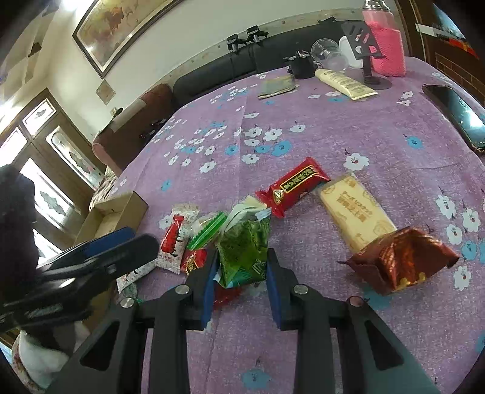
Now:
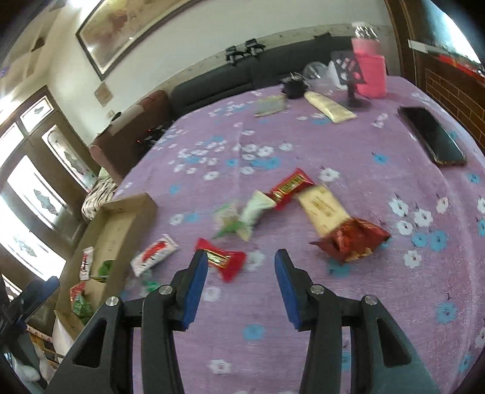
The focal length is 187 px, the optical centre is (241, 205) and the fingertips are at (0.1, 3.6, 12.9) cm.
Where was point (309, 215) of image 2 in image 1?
[336, 219]
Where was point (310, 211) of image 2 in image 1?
[337, 213]
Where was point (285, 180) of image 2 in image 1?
[291, 173]
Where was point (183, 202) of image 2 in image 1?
[175, 200]
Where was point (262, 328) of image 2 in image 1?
[266, 375]
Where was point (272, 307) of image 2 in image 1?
[280, 349]
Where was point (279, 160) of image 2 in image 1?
[290, 144]
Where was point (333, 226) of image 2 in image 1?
[372, 237]
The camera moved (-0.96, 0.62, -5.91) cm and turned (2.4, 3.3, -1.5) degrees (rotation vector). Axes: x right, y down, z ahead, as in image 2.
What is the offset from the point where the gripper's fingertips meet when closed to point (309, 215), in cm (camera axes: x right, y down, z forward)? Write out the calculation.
In image 1: (336, 219)
Lens distortion: too large to triangulate
Depth by eye ≈ 18.8 cm
Right of the camera ≈ 7.2 cm
Down from the camera ≈ 1.1 cm
Offset = (right, down, depth) - fingertips = (7.2, 1.1, 18.8) - (0.1, 3.6, 12.9) = (7.1, -2.5, 5.9) cm
Is that point where the fingertips would close? no
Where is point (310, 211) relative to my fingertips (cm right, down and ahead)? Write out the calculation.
In image 1: (337, 213)
Lens distortion: too large to triangulate
Depth by eye ≈ 18.7 cm
Right of the camera ≈ 7.2 cm
Down from the camera ≈ 0.7 cm
Offset = (right, down, depth) - fingertips = (7.2, 0.7, 18.7) - (0.1, 3.6, 12.9) = (7.1, -2.9, 5.8) cm
Is that point where the fingertips would close? no
